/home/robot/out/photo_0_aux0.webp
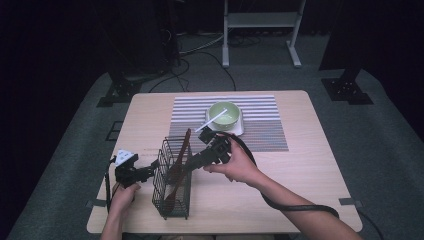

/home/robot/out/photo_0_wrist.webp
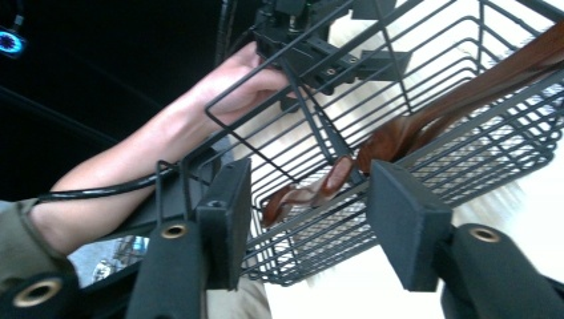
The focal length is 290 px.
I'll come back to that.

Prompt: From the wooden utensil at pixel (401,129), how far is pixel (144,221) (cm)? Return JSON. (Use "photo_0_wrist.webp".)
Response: {"answer_cm": 29.2}

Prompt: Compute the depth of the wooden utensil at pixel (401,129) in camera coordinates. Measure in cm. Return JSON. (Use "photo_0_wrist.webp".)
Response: {"answer_cm": 18.2}

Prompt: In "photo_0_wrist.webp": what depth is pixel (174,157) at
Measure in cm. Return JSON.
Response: {"answer_cm": 31.2}

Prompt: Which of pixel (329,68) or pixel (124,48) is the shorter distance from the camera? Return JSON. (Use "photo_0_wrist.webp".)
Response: {"answer": "pixel (329,68)"}

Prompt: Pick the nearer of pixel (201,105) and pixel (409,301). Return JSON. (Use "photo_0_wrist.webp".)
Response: {"answer": "pixel (409,301)"}

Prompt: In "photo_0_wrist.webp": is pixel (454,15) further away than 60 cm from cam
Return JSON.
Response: {"answer": false}

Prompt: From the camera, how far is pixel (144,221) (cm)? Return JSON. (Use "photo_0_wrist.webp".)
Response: {"answer_cm": 33.3}

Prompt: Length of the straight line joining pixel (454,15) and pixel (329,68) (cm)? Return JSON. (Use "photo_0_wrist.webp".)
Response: {"answer_cm": 16.1}

